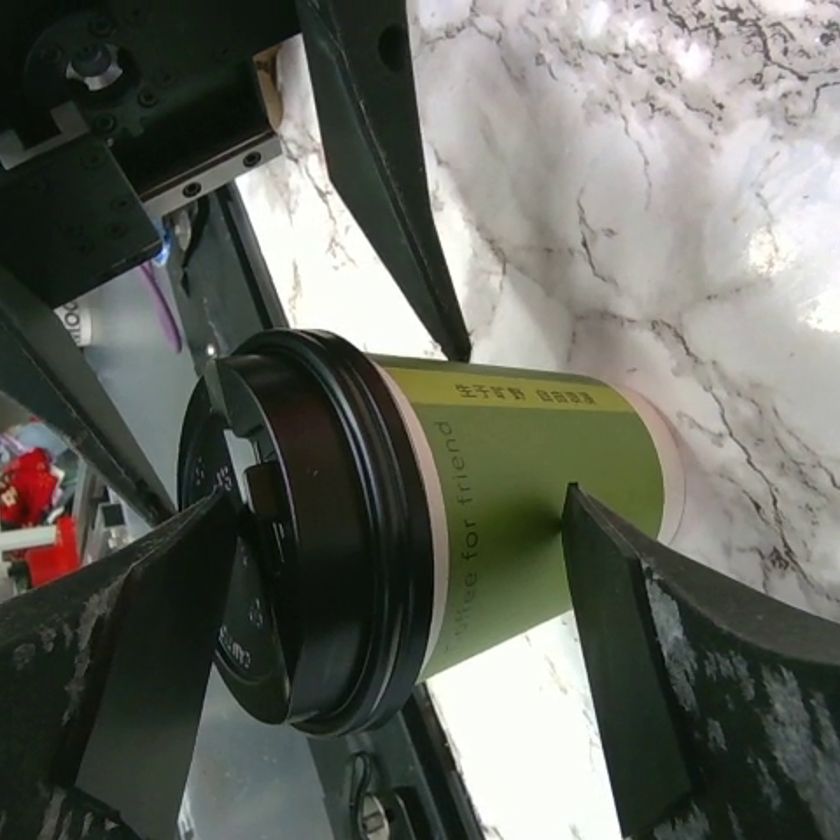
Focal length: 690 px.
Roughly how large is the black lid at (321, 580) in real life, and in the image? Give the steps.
Physical span: about 8.5 cm
Edge pixels: (265, 332), (355, 730)
Apparent span = sqrt((355 - 265)^2 + (730 - 332)^2) = 408 px
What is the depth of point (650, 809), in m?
0.10
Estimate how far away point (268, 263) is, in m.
0.42
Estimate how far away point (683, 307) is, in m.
0.19
